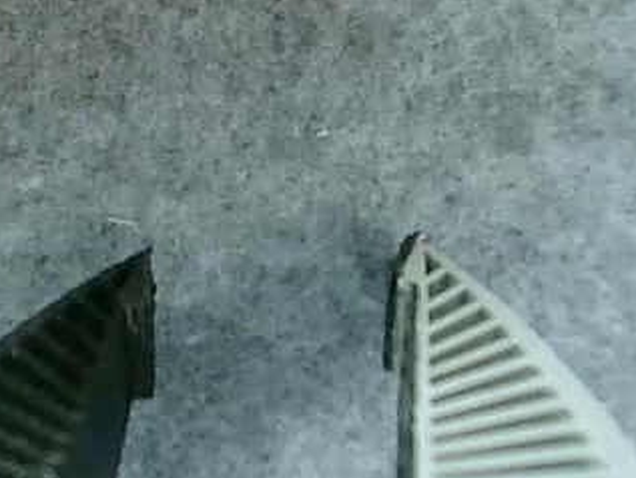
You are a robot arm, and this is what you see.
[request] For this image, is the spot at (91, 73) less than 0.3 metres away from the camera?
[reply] yes
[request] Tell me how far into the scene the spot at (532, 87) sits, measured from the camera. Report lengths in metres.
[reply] 0.131 metres
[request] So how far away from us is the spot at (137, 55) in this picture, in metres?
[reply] 0.132 metres
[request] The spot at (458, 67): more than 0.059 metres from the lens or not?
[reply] yes
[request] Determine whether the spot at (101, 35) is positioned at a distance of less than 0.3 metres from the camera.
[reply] yes
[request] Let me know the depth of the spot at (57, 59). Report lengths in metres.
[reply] 0.133 metres
